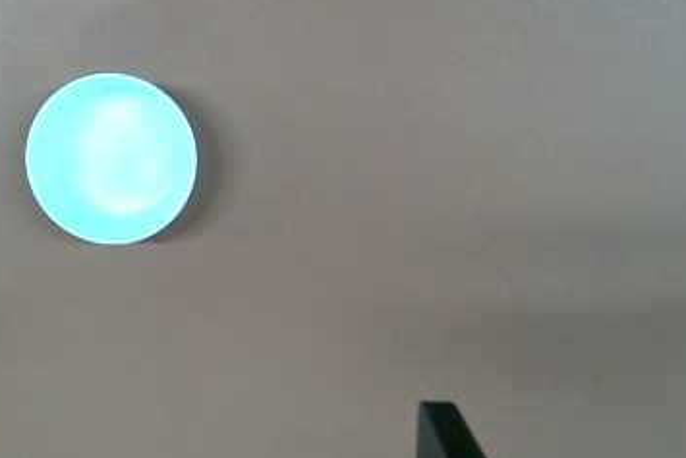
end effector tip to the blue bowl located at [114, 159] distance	40.3 cm
